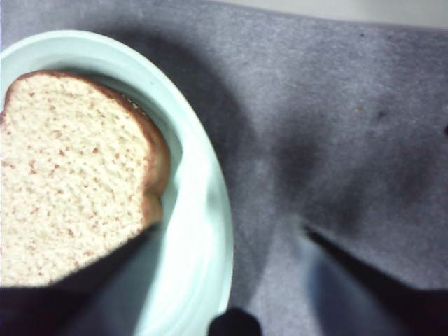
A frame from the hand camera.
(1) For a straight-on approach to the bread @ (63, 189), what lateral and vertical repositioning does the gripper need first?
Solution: 8.5 cm left, 0.3 cm up
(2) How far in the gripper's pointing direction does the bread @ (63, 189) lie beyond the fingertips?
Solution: Roughly 3.2 cm
